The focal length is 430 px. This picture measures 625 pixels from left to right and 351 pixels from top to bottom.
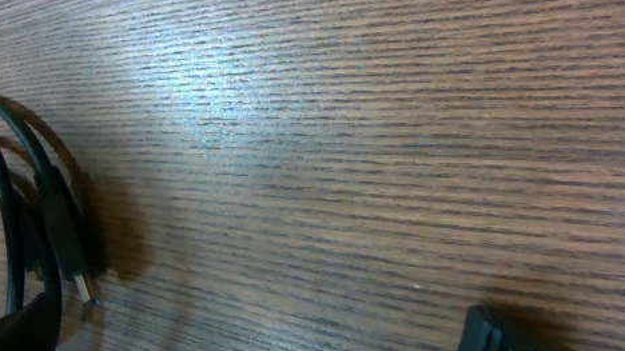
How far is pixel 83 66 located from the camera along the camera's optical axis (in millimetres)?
150

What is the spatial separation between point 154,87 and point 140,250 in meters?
0.06

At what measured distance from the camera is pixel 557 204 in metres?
0.10

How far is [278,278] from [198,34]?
0.08 meters

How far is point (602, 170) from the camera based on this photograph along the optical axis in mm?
92

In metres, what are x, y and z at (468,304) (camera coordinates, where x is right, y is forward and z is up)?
(0.035, 0.104, -0.030)

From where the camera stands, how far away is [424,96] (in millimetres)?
104

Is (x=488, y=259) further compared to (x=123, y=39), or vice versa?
(x=123, y=39)

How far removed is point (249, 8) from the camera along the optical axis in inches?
4.75

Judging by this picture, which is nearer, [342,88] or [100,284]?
[342,88]

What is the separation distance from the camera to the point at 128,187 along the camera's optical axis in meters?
0.14

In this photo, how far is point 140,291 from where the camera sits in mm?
146

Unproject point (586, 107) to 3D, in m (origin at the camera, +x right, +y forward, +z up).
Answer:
(0.054, 0.092, 0.014)

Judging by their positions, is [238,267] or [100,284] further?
[100,284]

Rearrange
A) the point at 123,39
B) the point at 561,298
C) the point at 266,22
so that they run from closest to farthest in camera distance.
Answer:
the point at 561,298
the point at 266,22
the point at 123,39

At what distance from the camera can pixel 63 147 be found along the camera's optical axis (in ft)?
0.52

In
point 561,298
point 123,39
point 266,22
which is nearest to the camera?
point 561,298

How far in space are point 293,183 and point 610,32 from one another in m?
0.08

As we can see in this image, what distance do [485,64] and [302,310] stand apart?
77mm

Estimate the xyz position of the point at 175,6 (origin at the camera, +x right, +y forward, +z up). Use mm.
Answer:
(-43, 131, 53)

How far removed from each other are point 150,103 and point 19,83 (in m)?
0.07

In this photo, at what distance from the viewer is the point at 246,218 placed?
126 millimetres

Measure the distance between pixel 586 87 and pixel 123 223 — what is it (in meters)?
0.14
